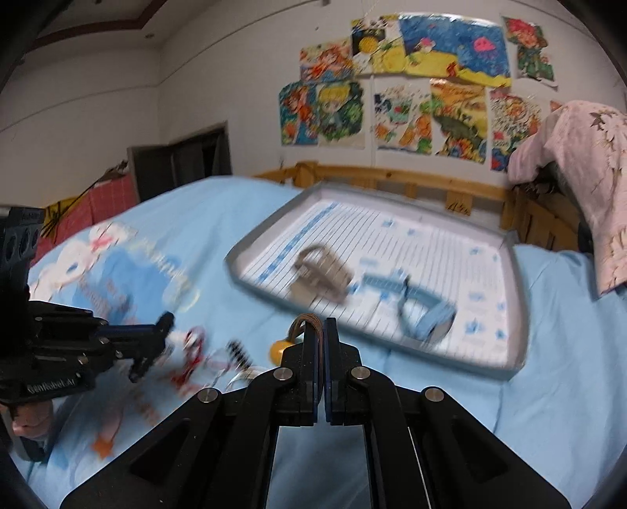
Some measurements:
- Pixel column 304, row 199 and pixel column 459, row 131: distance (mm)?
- approx 855 millimetres
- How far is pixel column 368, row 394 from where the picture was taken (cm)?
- Estimated at 6.8 centimetres.
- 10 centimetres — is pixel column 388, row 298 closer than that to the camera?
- No
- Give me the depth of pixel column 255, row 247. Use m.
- It's about 0.324 metres away.
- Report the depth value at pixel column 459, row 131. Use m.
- 0.769 metres or so.
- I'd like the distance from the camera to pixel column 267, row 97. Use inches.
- Roughly 44.7 inches from the viewpoint.
